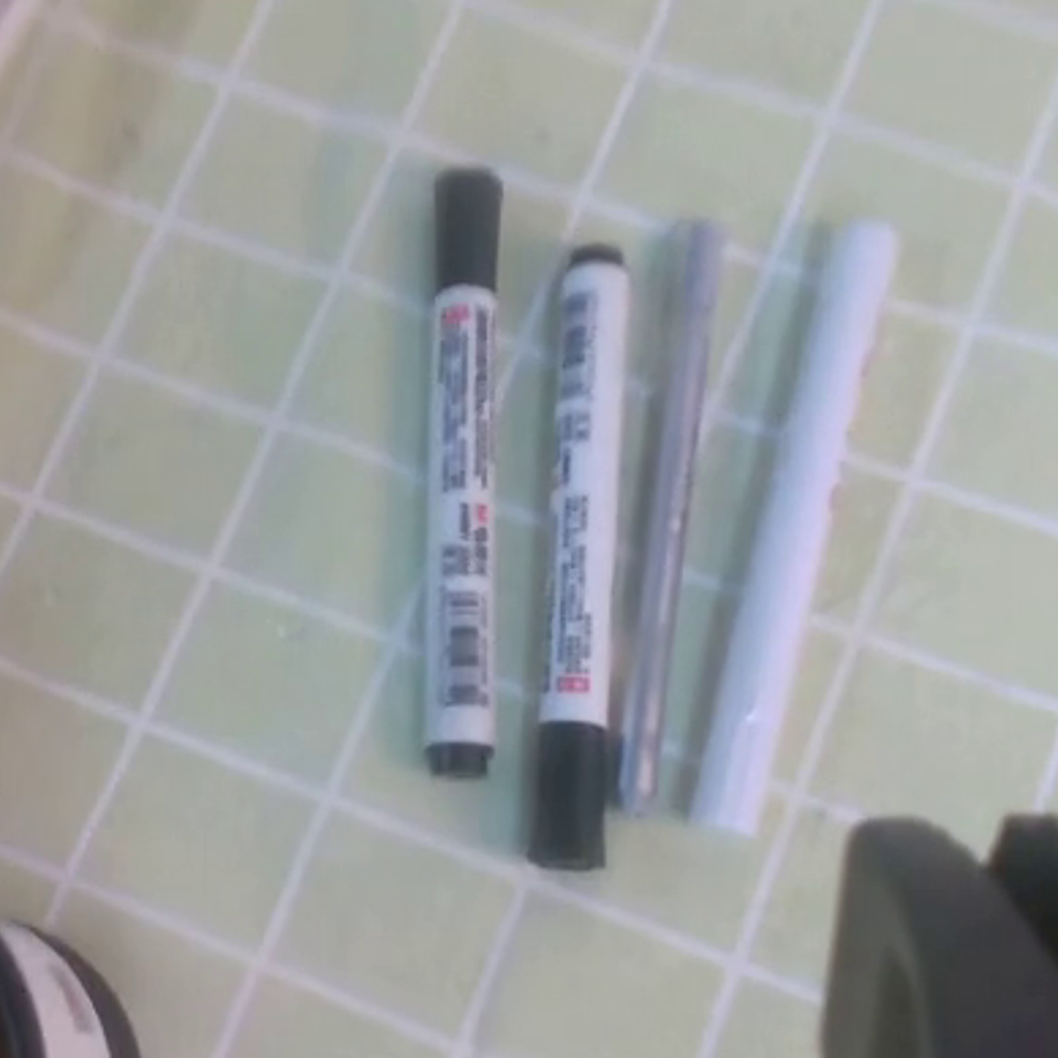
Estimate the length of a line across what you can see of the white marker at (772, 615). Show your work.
Physical span ≈ 14.4 cm
Edge pixels: (721, 829), (869, 221)
Span in the image = √((869 - 721)² + (829 - 221)²) = 626 px
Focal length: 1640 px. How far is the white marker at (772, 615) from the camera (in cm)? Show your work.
Distance = focal length · physical span / span in the image = 1640 · 14.4 / 626 = 37.7 cm
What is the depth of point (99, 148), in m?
0.42
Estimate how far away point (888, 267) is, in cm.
37.8
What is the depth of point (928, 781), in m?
0.36
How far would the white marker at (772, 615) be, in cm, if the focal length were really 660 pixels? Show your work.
Distance = focal length · physical span / span in the image = 660 · 14.4 / 626 = 15.2 cm
